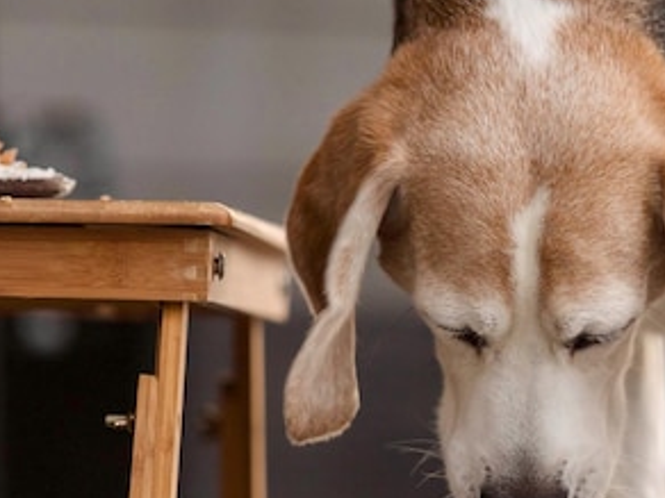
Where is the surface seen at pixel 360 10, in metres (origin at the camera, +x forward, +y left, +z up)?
(11.66, -0.07, 0.59)

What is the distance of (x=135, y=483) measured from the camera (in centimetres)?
448

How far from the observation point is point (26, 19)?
1129 cm

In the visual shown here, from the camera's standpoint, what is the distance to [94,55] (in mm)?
11386

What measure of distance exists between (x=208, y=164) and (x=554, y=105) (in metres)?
7.05

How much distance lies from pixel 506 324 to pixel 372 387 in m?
6.42

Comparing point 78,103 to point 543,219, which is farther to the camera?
point 78,103

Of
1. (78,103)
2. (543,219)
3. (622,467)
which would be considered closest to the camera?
(543,219)

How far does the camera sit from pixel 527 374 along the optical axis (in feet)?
14.1

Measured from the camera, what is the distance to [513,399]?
429cm

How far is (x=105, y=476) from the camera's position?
10.1 meters

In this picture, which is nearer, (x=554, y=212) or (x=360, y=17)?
(x=554, y=212)

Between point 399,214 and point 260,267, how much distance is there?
967mm

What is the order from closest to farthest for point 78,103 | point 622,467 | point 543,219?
1. point 543,219
2. point 622,467
3. point 78,103

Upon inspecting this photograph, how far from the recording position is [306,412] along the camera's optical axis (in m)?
4.63

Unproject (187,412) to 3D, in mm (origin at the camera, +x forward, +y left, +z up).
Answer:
(10582, 325, -369)

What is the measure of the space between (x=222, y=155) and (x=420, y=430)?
1241mm

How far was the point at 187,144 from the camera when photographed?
1139 cm

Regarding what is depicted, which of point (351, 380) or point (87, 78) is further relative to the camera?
point (87, 78)

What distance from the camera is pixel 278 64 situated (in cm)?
1158

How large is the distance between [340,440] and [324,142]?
6084 mm

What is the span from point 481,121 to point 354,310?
0.34 m

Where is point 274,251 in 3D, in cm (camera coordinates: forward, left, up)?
(559, 7, 0)
